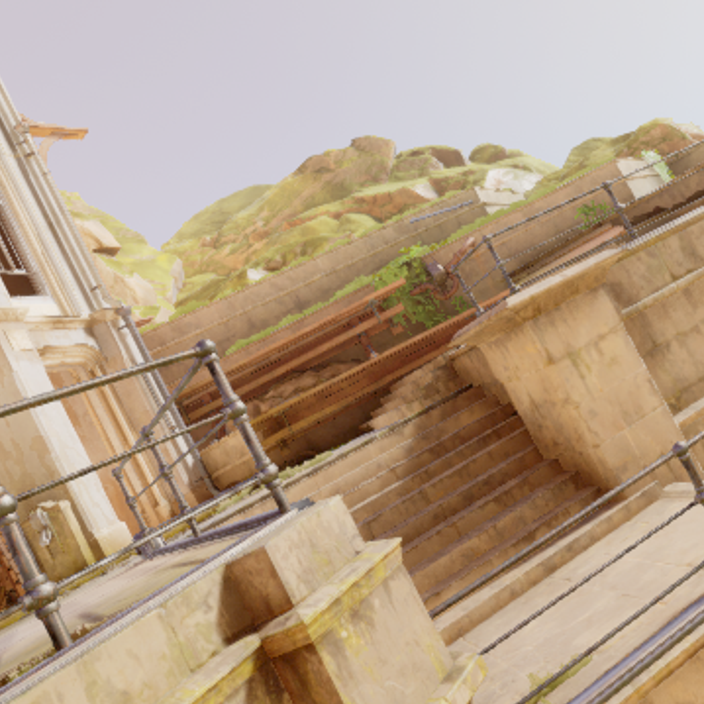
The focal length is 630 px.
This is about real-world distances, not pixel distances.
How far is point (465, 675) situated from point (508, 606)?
10.4 ft

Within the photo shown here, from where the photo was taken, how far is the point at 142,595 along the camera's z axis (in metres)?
3.33

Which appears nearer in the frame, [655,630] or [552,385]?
[655,630]

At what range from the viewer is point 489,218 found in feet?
52.9

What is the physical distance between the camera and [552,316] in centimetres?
667

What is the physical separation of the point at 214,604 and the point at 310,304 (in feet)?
47.1

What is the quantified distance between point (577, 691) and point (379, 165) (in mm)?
27378

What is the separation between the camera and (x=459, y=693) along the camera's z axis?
9.05 ft

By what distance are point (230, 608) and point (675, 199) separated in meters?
14.1

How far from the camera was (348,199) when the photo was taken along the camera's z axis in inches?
1034

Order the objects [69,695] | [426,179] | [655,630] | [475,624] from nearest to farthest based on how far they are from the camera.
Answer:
[69,695] → [655,630] → [475,624] → [426,179]

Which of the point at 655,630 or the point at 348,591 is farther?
the point at 655,630

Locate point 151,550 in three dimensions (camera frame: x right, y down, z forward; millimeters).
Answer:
(-2098, 2107, 6730)

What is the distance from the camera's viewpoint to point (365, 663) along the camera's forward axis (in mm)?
2623

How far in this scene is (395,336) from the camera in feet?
50.7

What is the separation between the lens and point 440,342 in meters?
12.9

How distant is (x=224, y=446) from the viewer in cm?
1295

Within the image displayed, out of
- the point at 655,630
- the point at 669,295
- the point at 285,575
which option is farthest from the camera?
the point at 669,295

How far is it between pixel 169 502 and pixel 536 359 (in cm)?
887

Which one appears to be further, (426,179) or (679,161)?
(426,179)

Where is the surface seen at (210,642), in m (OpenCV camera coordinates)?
(-0.56, 1.17, 2.54)

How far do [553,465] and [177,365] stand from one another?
36.8 ft

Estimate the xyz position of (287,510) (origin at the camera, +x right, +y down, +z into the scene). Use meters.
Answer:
(-0.32, 0.80, 3.16)
